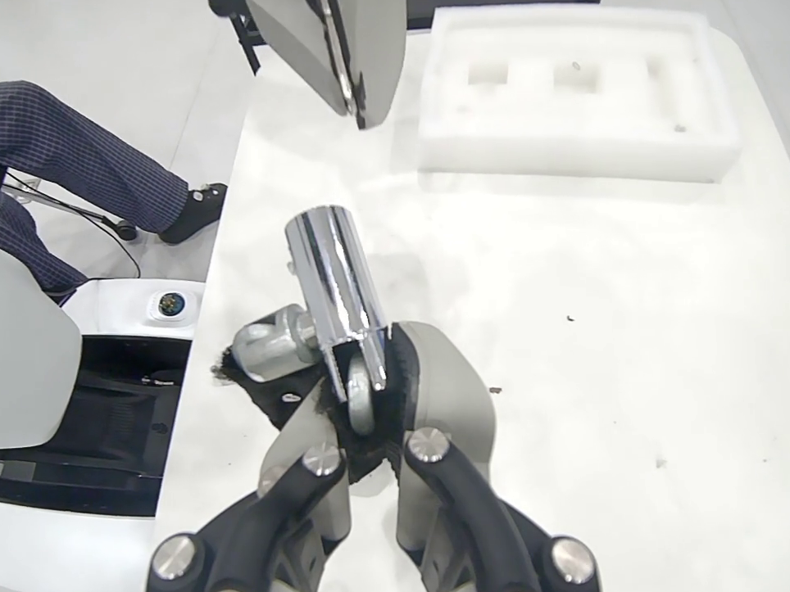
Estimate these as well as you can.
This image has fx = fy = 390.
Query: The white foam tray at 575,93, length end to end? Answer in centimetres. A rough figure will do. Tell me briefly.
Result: The longest visible dimension of the white foam tray at 575,93 is 30 centimetres.
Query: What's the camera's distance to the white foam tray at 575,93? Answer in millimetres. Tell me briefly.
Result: Looking through the camera, the white foam tray at 575,93 is about 378 millimetres away.
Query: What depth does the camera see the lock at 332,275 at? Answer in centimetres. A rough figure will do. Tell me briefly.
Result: The lock at 332,275 appears at a camera distance of 10 centimetres.
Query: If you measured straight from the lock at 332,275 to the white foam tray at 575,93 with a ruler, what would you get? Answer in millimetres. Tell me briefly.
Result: From the lock at 332,275 to the white foam tray at 575,93 it is 424 millimetres.
